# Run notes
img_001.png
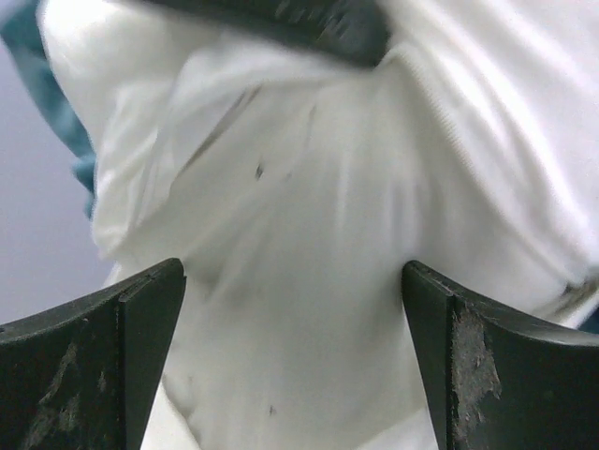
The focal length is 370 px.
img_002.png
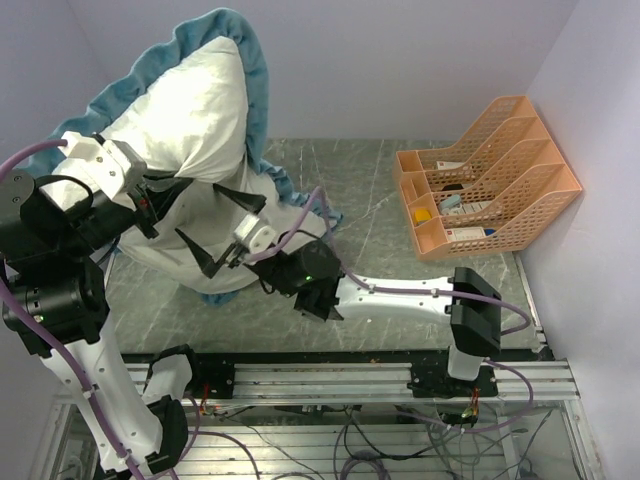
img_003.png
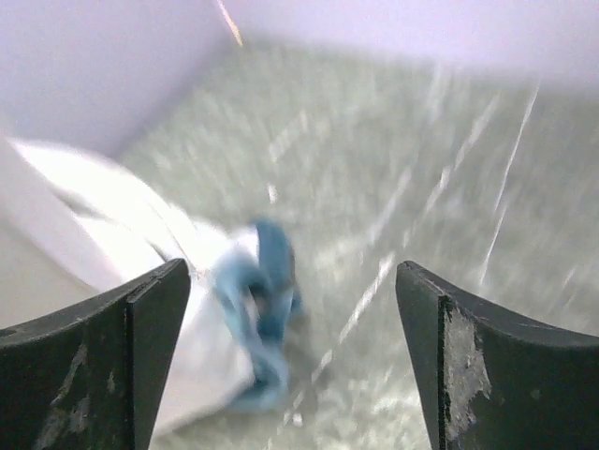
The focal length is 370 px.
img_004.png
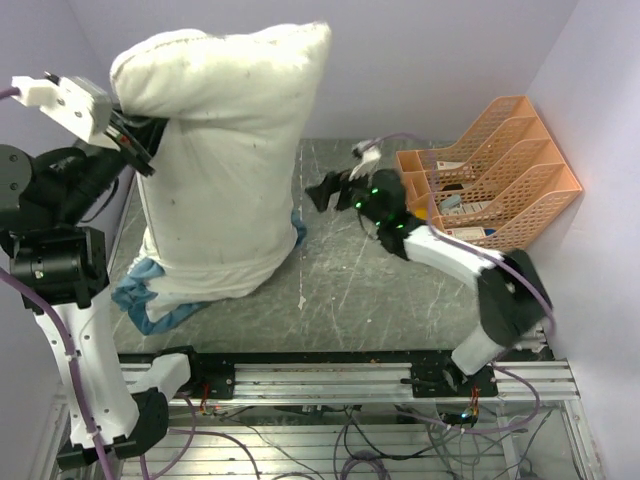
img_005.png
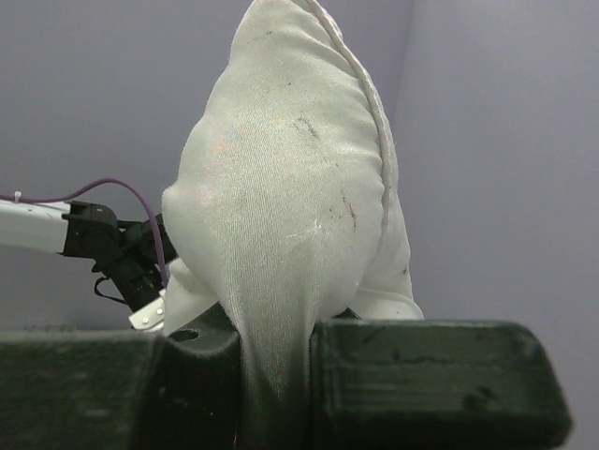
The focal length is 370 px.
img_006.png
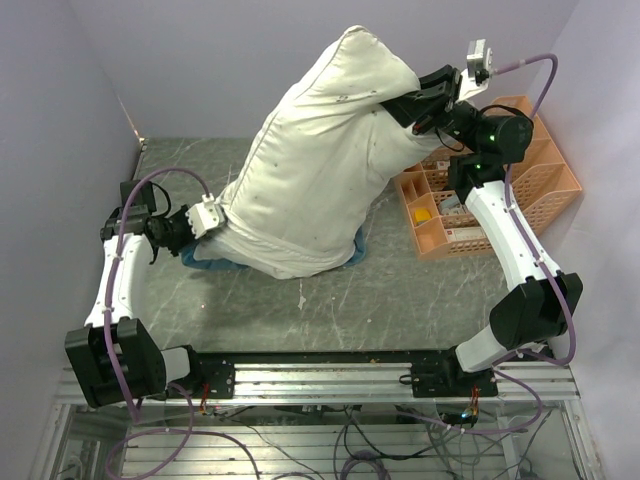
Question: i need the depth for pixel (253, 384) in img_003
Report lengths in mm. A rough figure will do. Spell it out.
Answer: two hundred seventy millimetres

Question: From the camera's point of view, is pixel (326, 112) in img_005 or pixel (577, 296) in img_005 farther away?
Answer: pixel (577, 296) in img_005

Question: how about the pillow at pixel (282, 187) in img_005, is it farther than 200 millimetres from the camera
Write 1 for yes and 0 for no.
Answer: 0

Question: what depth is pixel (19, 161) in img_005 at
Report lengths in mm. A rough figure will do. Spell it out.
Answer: six hundred eighty-four millimetres

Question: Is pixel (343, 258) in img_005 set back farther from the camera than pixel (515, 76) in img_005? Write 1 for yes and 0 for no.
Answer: 0

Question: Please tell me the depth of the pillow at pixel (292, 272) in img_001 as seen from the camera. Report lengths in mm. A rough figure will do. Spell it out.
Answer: one hundred thirty-six millimetres

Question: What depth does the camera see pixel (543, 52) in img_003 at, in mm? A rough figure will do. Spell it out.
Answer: three hundred ninety-six millimetres

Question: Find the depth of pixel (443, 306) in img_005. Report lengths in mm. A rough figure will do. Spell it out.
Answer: seven hundred eleven millimetres

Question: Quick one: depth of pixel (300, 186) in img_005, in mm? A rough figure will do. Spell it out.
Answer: ninety-three millimetres

